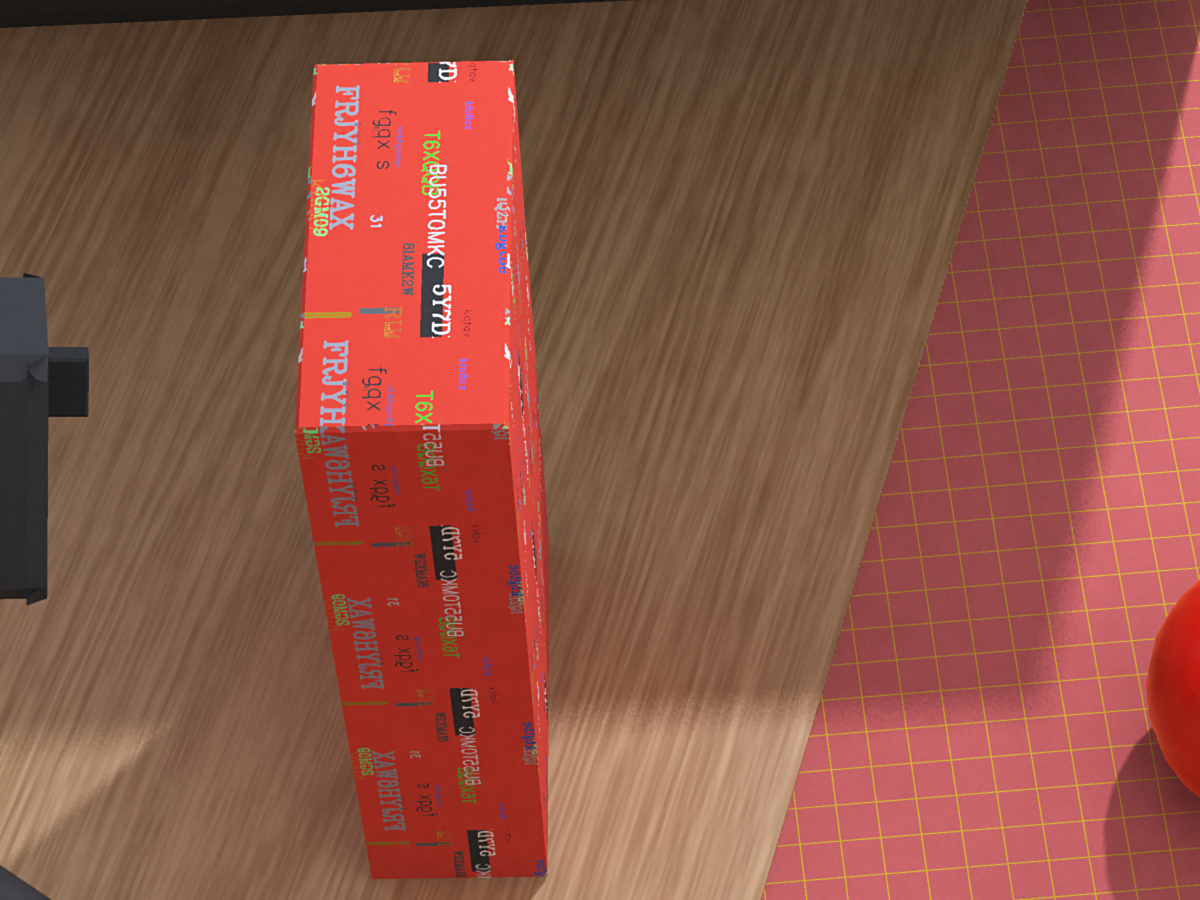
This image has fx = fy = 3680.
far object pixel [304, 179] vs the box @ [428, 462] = Pixel [304, 179]
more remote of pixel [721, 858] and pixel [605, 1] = Pixel [605, 1]
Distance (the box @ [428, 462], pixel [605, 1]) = 29.9 cm
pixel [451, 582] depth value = 70.4 cm
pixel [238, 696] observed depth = 83.3 cm
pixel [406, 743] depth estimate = 75.6 cm
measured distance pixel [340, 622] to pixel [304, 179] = 22.5 cm
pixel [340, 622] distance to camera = 71.6 cm
